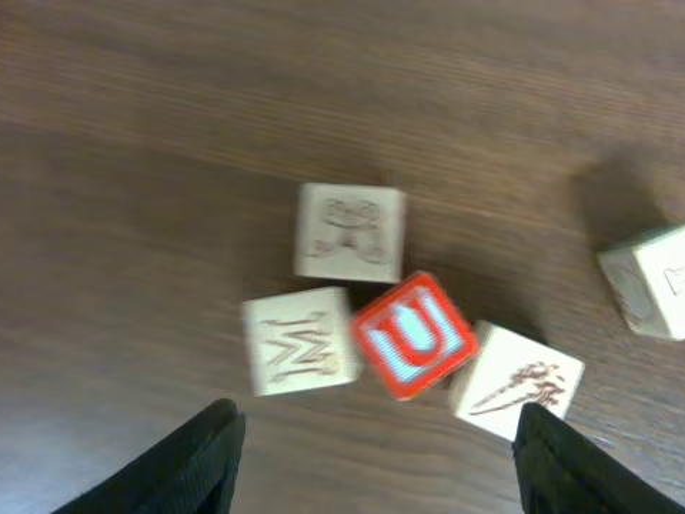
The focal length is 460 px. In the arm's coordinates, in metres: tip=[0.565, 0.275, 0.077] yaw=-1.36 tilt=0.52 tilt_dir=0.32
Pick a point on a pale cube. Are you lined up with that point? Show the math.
Pale cube: pixel (304, 357)
Spot straight below the gripper: (386, 383)
Offset right in the image ≈ -0.026 m
Offset up in the image ≈ 0.007 m
Image right, in the arm's axes = (cos(yaw), sin(yaw)) = (cos(-1.36), sin(-1.36)) = (0.209, -0.978)
Image up, in the arm's axes = (-sin(yaw), cos(yaw)) = (0.978, 0.209)
Move = offset right * image right + offset up * image up = -0.026 * (0.209, -0.978) + 0.007 * (0.978, 0.209) = (0.001, 0.027) m
Goal = tip + move = (0.565, 0.275) + (0.001, 0.027) = (0.566, 0.302) m
Length of the move = sqrt(0.001^2 + 0.027^2) = 0.027 m
Lined up (within 0.02 m)? 0.027 >= 0.02, so no
